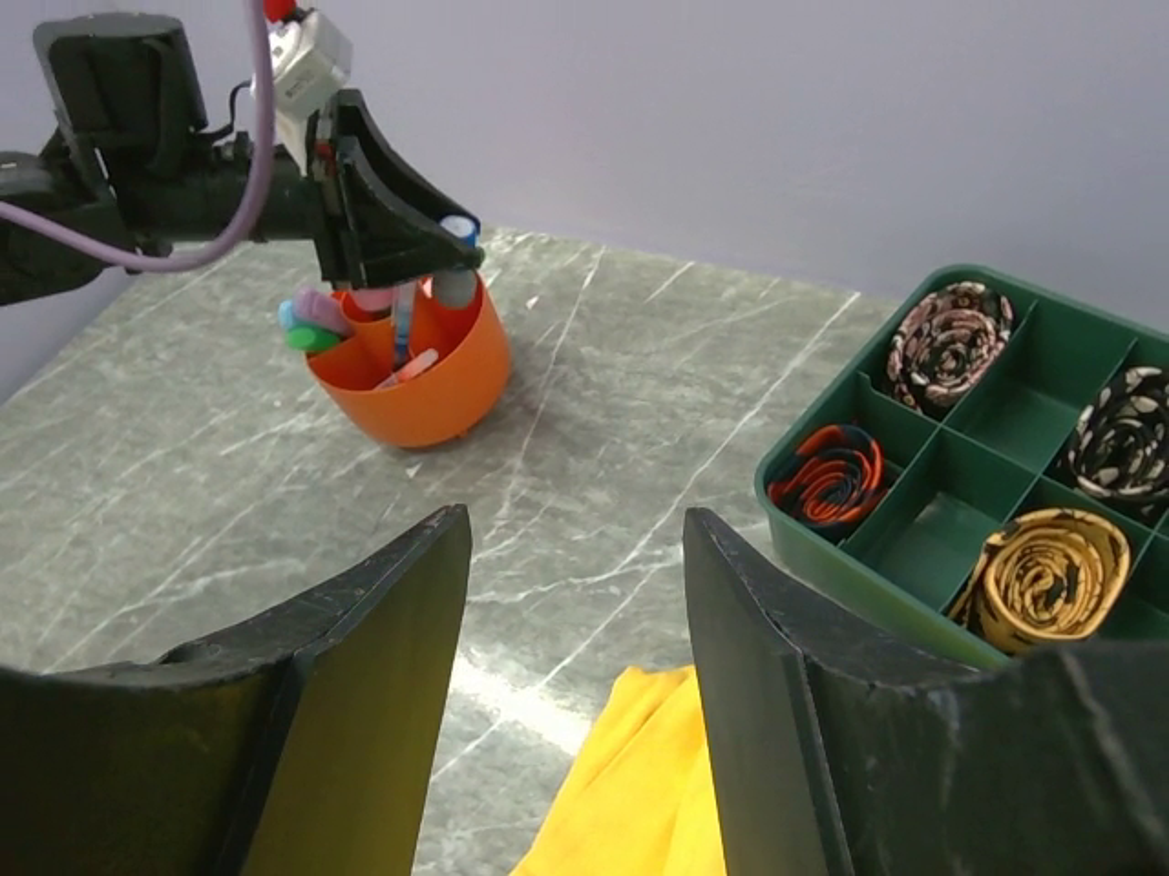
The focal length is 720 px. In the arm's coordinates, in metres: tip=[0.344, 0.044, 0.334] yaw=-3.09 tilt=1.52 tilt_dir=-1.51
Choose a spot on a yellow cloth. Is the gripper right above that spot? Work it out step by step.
Yellow cloth: at (631, 813)
Going straight down, the gripper lands at: (708, 808)
Offset right in the picture ≈ -0.040 m
Offset up in the picture ≈ -0.005 m
Picture right, in the arm's axes = (cos(yaw), sin(yaw)) = (cos(-3.09), sin(-3.09)) = (-0.999, -0.052)
Picture up, in the arm's axes = (-sin(yaw), cos(yaw)) = (0.052, -0.999)
Move = offset right × picture right + offset up × picture up = -0.040 × (-0.999, -0.052) + (-0.005) × (0.052, -0.999) = (0.040, 0.007) m
Goal = tip + move = (0.344, 0.044) + (0.040, 0.007) = (0.384, 0.051) m
Length of the move = √(0.040² + 0.007²) = 0.041 m
Lined up (within 0.02 m)? 0.041 ≥ 0.02, so no
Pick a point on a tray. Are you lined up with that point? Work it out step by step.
Tray: at (968, 469)
Going straight down, the gripper lands at: (708, 808)
Offset right in the picture ≈ 0.178 m
Offset up in the picture ≈ 0.176 m
Picture right, in the arm's axes = (cos(yaw), sin(yaw)) = (cos(-3.09), sin(-3.09)) = (-0.999, -0.052)
Picture up, in the arm's axes = (-sin(yaw), cos(yaw)) = (0.052, -0.999)
Move = offset right × picture right + offset up × picture up = 0.178 × (-0.999, -0.052) + 0.176 × (0.052, -0.999) = (-0.169, -0.185) m
Goal = tip + move = (0.344, 0.044) + (-0.169, -0.185) = (0.175, -0.141) m
Length of the move = √((-0.169)² + (-0.185)²) = 0.251 m
Lined up (within 0.02 m)? 0.251 ≥ 0.02, so no
